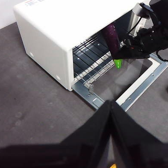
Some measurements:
The remaining forward travel before the fingers are even with the cream-white oven located at (70, 20) is 38 cm.
The sideways and vertical offset from the gripper's axis to the cream-white oven located at (70, 20) is 10 cm left and 1 cm up.
Distance from the fingertips to the dark purple eggplant located at (111, 38): 44 cm.
